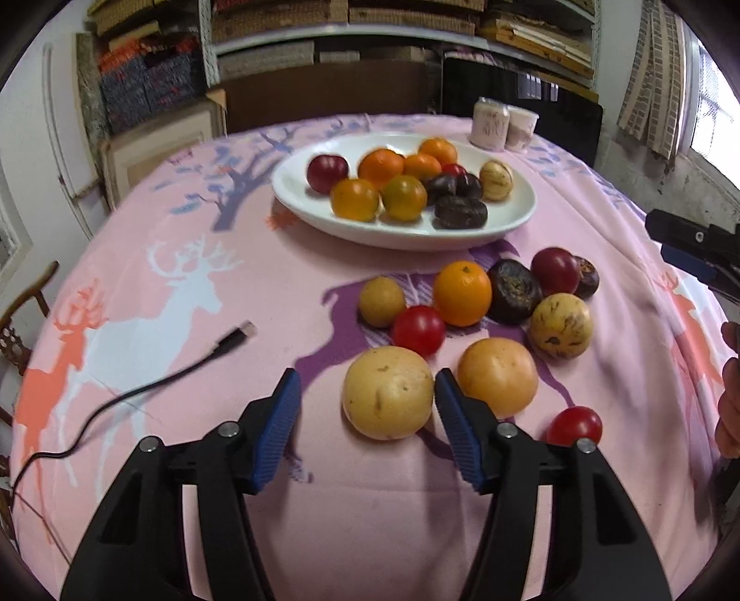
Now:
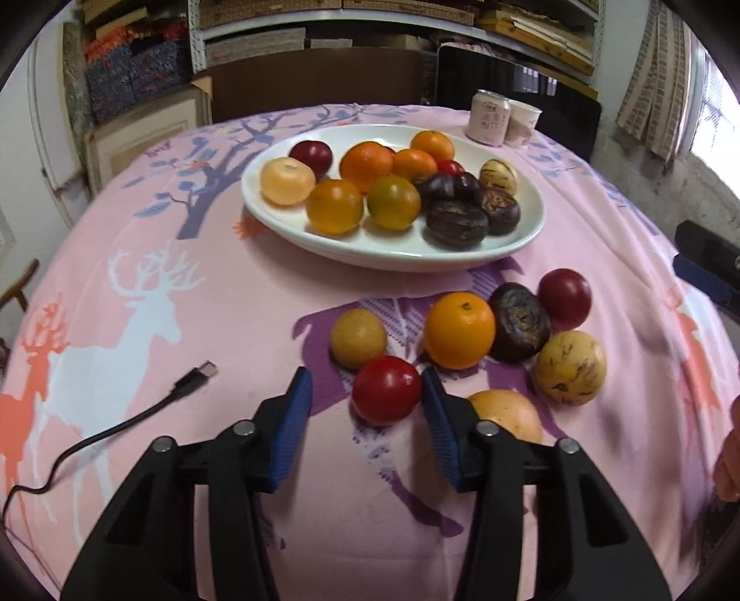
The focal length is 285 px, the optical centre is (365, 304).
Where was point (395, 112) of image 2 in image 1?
[403, 122]
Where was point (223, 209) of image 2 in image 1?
[253, 206]
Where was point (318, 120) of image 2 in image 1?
[333, 131]
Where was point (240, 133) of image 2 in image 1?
[260, 143]
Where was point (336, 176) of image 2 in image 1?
[355, 177]
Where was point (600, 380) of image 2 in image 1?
[587, 331]
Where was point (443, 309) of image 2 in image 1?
[447, 273]
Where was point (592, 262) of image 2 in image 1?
[585, 247]
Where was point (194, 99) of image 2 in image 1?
[208, 112]
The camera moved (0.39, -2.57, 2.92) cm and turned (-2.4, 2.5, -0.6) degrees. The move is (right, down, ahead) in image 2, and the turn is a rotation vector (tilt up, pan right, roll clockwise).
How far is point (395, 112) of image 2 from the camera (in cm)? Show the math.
Same point in image 1: (403, 122)
Lens distortion: too large to triangulate
Depth ≈ 44.2 cm
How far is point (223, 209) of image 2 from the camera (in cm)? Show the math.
Same point in image 1: (253, 206)
Lens distortion: too large to triangulate
Depth ≈ 22.5 cm
